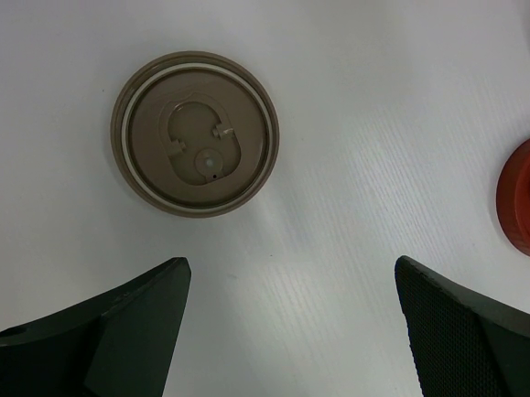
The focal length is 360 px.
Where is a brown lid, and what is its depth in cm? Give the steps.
Pixel: (195, 136)
Endpoints: (112, 134), (278, 134)
Apparent size = 278 - 112 = 166 px
Actual size ≈ 11.6 cm
Depth = focal length · actual size / apparent size = 360 · 11.6 / 166 = 25.2 cm
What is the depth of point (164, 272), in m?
0.124
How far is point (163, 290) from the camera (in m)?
0.121
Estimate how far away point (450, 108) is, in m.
0.291
